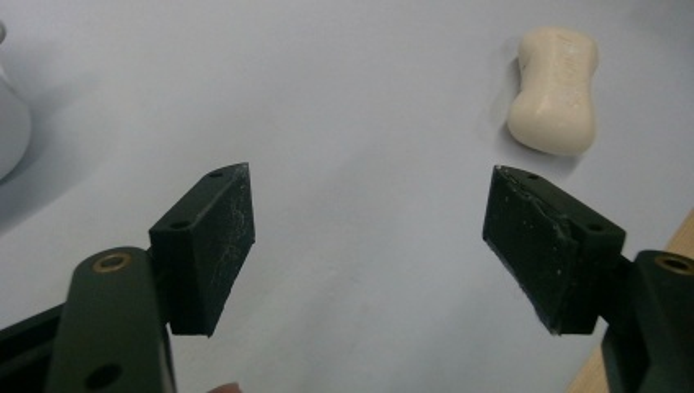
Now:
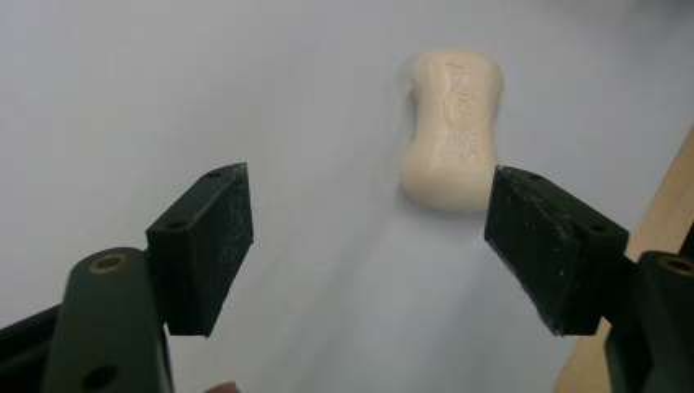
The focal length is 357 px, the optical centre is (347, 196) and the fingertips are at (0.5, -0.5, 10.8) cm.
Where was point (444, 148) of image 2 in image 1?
[553, 96]
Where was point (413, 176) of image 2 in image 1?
[523, 114]
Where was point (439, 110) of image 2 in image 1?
[549, 68]
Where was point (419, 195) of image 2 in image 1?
[526, 131]
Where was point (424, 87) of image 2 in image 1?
[535, 52]
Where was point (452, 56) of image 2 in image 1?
[562, 31]
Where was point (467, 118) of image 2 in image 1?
[572, 78]
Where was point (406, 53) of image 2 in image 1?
[512, 32]
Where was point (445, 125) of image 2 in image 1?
[554, 79]
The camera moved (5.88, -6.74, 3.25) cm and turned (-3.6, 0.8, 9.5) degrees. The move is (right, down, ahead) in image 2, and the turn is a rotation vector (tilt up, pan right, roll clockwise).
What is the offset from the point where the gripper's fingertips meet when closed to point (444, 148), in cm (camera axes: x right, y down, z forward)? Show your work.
Match in image 1: (553, 96)
Lens distortion: small
Without the rotation = (553, 96) rotated by (3.6, -0.8, -9.5) degrees = (530, 39)
Parallax in y = 39 − 148 = -109 px
Pixels from centre = 39 − 196 = -157 px
Depth = (focal length × move down − pixels from centre × move ahead) ÷ parallax = (357 × (-6.74) − (-157) × 3.25) ÷ (-109) = (-2406.18 − (-510.25)) ÷ (-109) = -1895.93 ÷ (-109) = 17.4 cm
Right of the camera = (x − centre x) × depth ÷ focal length = (444 − 347) × 17.4 ÷ 357 = 4.7 cm
Down from the camera = (y − centre y) × depth ÷ focal length = (148 − 196) × 17.4 ÷ 357 = -2.3 cm
Offset = (right, down, depth) − fingertips = (4.7, -2.3, 17.4) − (0.5, -0.5, 10.8) = (4.2, -1.8, 6.6) cm
Between the fingers? no
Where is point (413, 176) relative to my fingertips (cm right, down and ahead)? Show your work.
Match in image 1: (523, 114)
Lens distortion: small
Without the rotation = (523, 114) rotated by (3.6, -0.8, -9.5) degrees = (502, 63)
Parallax in y = 63 − 176 = -113 px
Pixels from centre = 63 − 196 = -133 px
Depth = (focal length × move down − pixels from centre × move ahead) ÷ parallax = (357 × (-6.74) − (-133) × 3.25) ÷ (-113) = (-2406.18 − (-432.25)) ÷ (-113) = -1973.93 ÷ (-113) = 17.5 cm
Right of the camera = (x − centre x) × depth ÷ focal length = (413 − 347) × 17.5 ÷ 357 = 3.2 cm
Down from the camera = (y − centre y) × depth ÷ focal length = (176 − 196) × 17.5 ÷ 357 = -1.0 cm
Offset = (right, down, depth) − fingertips = (3.2, -1.0, 17.5) − (0.5, -0.5, 10.8) = (2.7, -0.5, 6.7) cm
Between the fingers? no
